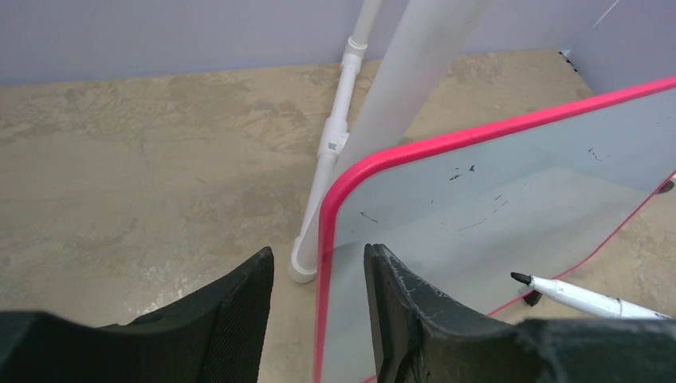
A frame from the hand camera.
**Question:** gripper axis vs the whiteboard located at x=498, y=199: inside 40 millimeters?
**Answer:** no

